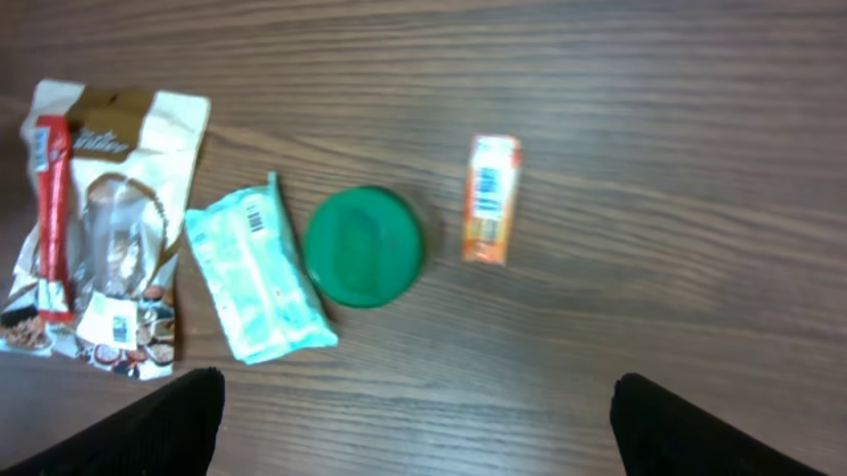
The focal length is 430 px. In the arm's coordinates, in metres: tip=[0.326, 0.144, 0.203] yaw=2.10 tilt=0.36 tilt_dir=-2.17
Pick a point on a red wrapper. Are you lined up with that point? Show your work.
Red wrapper: pixel (50, 143)
Going straight down, the gripper lands at: (469, 254)
Offset right in the image ≈ -0.313 m
Offset up in the image ≈ 0.080 m
Image right, in the arm's axes = (cos(yaw), sin(yaw)) = (cos(2.10), sin(2.10)) = (-0.505, 0.863)
Image up, in the arm's axes = (-sin(yaw), cos(yaw)) = (-0.863, -0.505)
Move = offset right × image right + offset up × image up = -0.313 × (-0.505, 0.863) + 0.080 × (-0.863, -0.505) = (0.089, -0.311) m
Target = tip + move = (0.326, 0.144) + (0.089, -0.311) = (0.415, -0.167) m
Distance to move = √(0.089² + (-0.311)²) = 0.323 m
Lined up (within 0.02 m)? 0.323 ≥ 0.02, so no
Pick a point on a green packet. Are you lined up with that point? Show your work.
Green packet: pixel (274, 324)
Going straight down, the gripper lands at: (469, 254)
Offset right in the image ≈ -0.138 m
Offset up in the image ≈ -0.051 m
Image right, in the arm's axes = (cos(yaw), sin(yaw)) = (cos(2.10), sin(2.10)) = (-0.505, 0.863)
Image up, in the arm's axes = (-sin(yaw), cos(yaw)) = (-0.863, -0.505)
Move = offset right × image right + offset up × image up = -0.138 × (-0.505, 0.863) + (-0.051) × (-0.863, -0.505) = (0.114, -0.093) m
Target = tip + move = (0.326, 0.144) + (0.114, -0.093) = (0.440, 0.051) m
Distance to move = √(0.114² + (-0.093)²) = 0.147 m
Lined up (within 0.02 m)? 0.147 ≥ 0.02, so no
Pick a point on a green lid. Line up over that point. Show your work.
Green lid: pixel (365, 245)
Going straight down, the gripper lands at: (469, 254)
Offset right in the image ≈ -0.050 m
Offset up in the image ≈ 0.016 m
Image right, in the arm's axes = (cos(yaw), sin(yaw)) = (cos(2.10), sin(2.10)) = (-0.505, 0.863)
Image up, in the arm's axes = (-sin(yaw), cos(yaw)) = (-0.863, -0.505)
Move = offset right × image right + offset up × image up = -0.050 × (-0.505, 0.863) + 0.016 × (-0.863, -0.505) = (0.011, -0.051) m
Target = tip + move = (0.326, 0.144) + (0.011, -0.051) = (0.337, 0.093) m
Distance to move = √(0.011² + (-0.051)²) = 0.052 m
Lined up before the move (within 0.02 m)? 0.052 ≥ 0.02, so no
